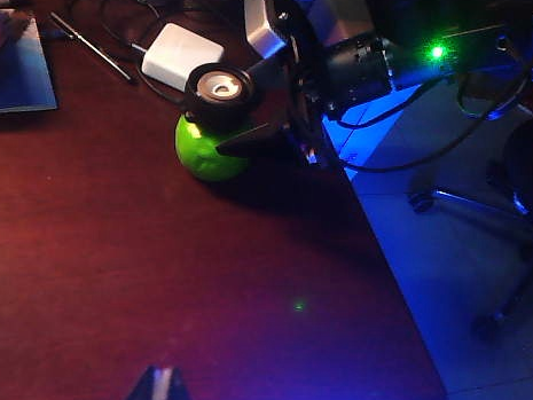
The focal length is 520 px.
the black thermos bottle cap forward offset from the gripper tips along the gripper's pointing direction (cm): 37.8
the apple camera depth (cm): 49.3
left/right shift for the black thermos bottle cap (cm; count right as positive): 1.3
